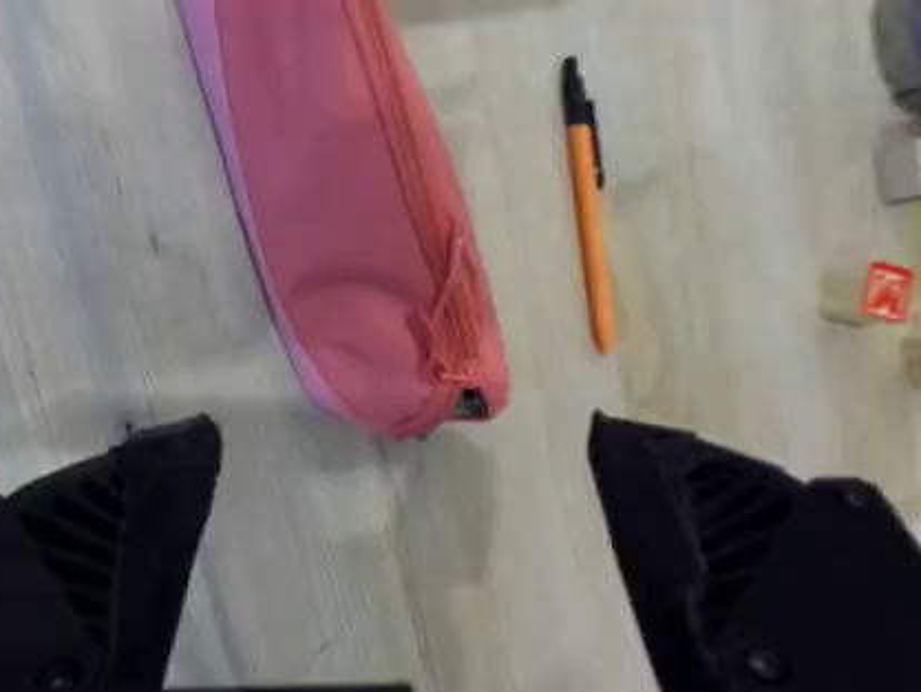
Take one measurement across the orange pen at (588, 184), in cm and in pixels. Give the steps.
Real span ≈ 14.4 cm
Edges: (573, 58), (609, 349)
Span in the image = √((609 − 573)² + (349 − 58)²) = 293 px
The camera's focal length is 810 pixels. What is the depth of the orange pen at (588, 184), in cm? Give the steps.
Depth = focal length × real span ÷ span in the image = 810 × 14.4 ÷ 293 = 39.8 cm
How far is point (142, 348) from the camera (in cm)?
35.6
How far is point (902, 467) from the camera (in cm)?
47.3
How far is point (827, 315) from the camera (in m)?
0.449
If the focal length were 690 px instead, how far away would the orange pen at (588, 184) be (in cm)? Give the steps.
Depth = focal length × real span ÷ span in the image = 690 × 14.4 ÷ 293 = 33.9 cm
